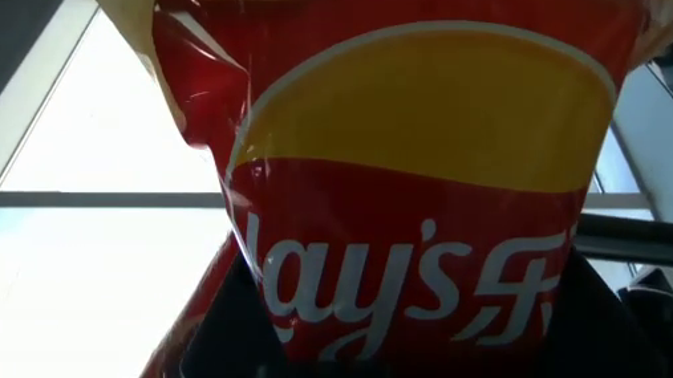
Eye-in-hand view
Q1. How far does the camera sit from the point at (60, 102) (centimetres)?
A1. I'd say 183.5 cm.

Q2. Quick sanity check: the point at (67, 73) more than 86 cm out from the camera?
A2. yes

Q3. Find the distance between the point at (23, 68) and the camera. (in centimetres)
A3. Close to 169.7 cm.

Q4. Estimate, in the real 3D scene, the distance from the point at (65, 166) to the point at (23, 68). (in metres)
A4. About 0.416 m.

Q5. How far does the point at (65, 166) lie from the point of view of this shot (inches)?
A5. About 66.8 in.

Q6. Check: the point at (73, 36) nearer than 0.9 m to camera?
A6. no

